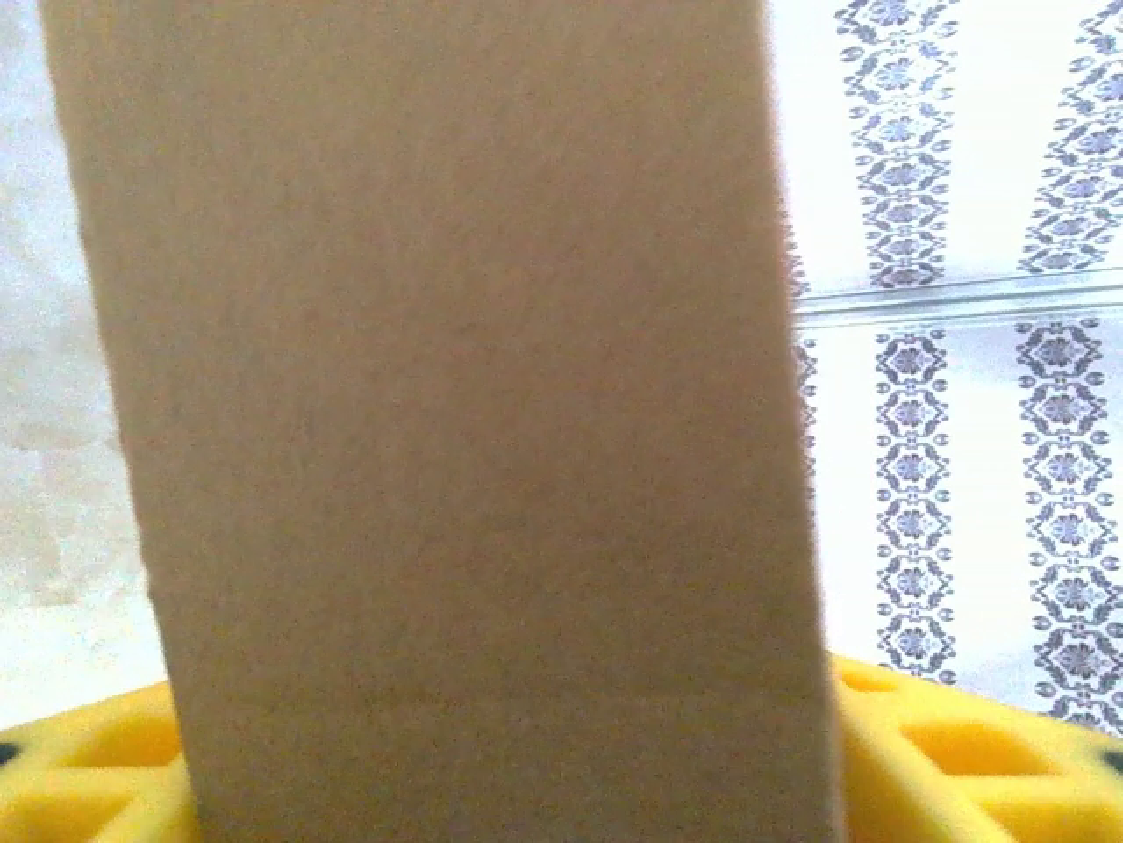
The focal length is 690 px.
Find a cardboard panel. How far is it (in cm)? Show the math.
Position in the image: (458, 422)
Endpoints: (125, 452), (795, 386)
Apparent size = √((795 − 125)² + (452 − 386)²) = 673 px
Real size ≈ 5.2 cm
Distance = focal length × real size / apparent size = 690 × 5.2 / 673 = 5.3 cm
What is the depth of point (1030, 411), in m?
0.69
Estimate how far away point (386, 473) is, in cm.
5.4
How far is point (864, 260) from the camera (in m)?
0.71
